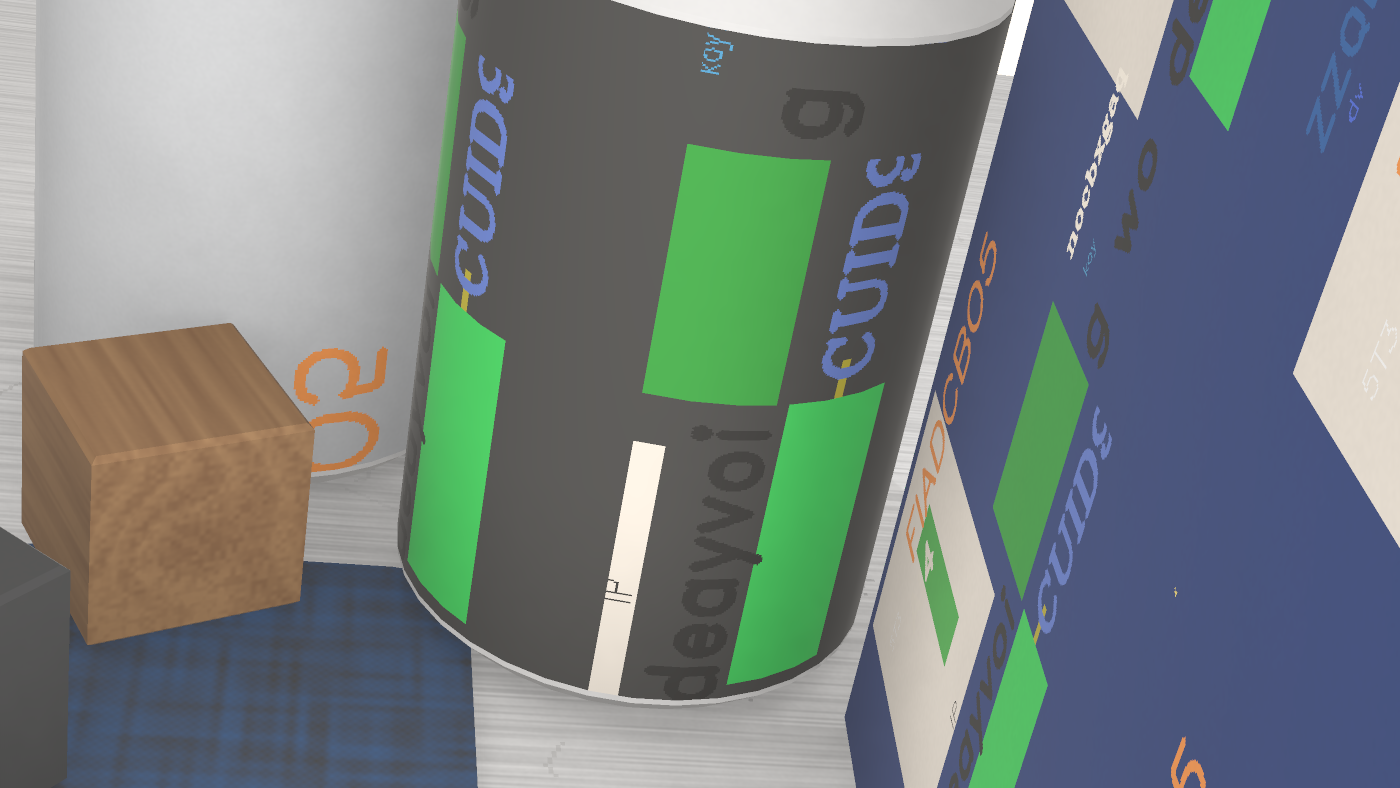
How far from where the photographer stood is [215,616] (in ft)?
0.948

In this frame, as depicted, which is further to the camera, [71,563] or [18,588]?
[71,563]

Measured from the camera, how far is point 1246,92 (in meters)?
0.170

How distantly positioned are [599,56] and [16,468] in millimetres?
135

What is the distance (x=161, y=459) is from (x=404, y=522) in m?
0.043

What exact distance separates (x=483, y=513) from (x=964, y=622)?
2.94 inches

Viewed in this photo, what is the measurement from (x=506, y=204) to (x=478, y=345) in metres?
0.022

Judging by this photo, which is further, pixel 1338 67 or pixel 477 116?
pixel 477 116

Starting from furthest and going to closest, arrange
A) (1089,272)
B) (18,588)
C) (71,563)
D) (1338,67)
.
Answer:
(71,563) > (18,588) > (1089,272) > (1338,67)

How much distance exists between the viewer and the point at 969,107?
25.7cm

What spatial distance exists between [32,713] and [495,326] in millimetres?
76

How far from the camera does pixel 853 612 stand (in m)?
0.304

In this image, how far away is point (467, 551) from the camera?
283 mm

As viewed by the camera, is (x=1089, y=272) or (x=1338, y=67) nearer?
(x=1338, y=67)

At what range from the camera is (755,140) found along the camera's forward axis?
24.1 cm

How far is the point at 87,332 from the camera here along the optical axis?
31.3 cm

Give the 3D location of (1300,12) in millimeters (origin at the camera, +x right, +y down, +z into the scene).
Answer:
(49, -31, 161)

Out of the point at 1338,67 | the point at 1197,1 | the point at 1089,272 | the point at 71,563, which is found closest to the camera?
the point at 1338,67

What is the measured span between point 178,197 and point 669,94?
9.3 cm

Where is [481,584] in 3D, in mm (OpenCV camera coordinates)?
(-31, 27, 283)

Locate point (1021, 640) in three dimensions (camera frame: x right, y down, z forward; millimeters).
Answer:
(35, 27, 214)

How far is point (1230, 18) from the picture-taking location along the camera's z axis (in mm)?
176

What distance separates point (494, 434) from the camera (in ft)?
0.890
